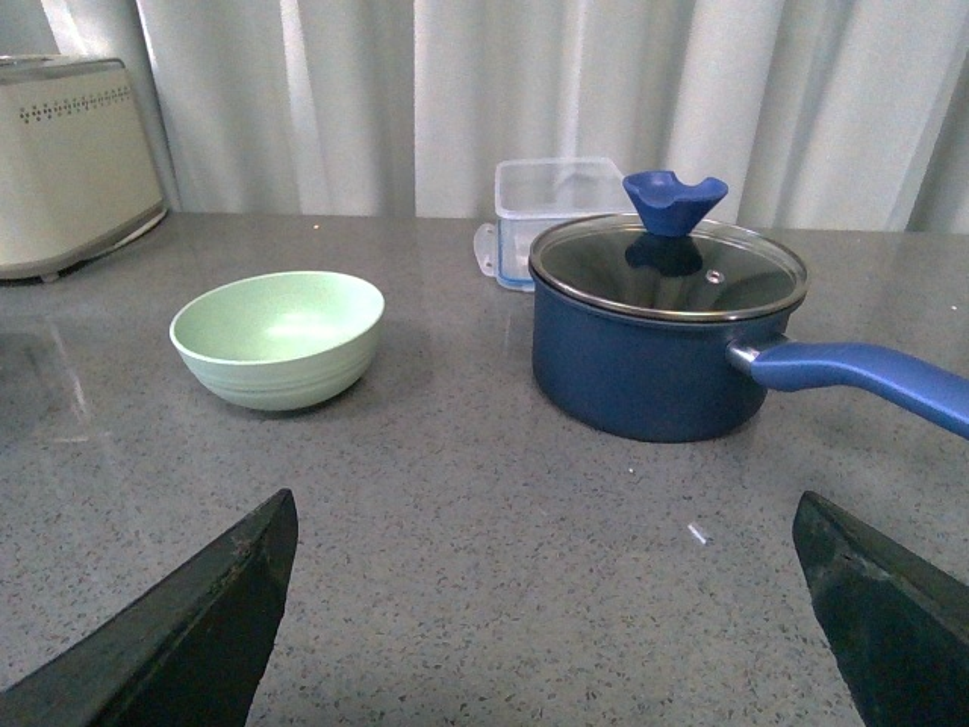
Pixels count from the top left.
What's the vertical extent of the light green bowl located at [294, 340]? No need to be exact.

0.06m

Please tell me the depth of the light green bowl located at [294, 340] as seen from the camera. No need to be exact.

0.45m

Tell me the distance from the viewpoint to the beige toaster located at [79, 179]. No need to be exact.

0.61m

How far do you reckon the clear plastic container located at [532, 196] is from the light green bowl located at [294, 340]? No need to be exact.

0.38m

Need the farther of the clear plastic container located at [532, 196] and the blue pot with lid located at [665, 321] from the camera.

the clear plastic container

